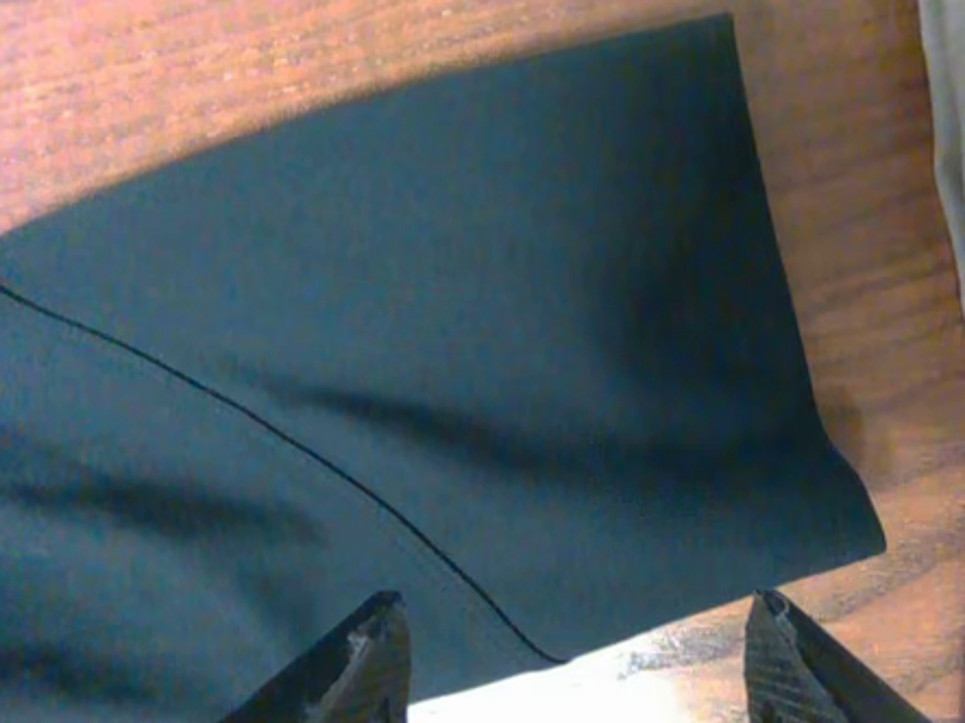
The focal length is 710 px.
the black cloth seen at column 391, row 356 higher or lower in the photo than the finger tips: Higher.
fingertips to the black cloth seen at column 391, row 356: 0.10 m.
